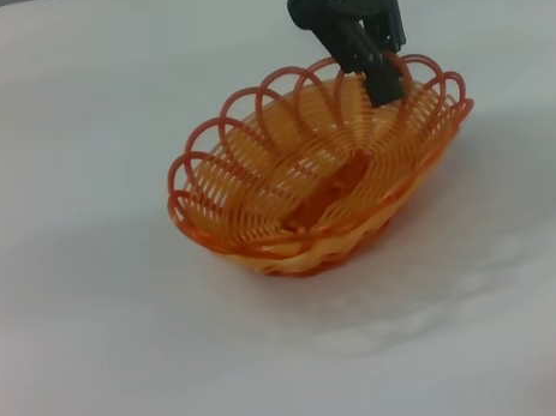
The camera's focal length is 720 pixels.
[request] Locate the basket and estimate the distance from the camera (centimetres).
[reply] (314, 172), 38.7 centimetres
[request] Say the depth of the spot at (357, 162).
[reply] About 39.0 centimetres
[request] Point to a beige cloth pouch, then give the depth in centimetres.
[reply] Beige cloth pouch not visible
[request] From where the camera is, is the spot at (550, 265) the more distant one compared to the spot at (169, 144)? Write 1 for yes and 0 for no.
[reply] 0
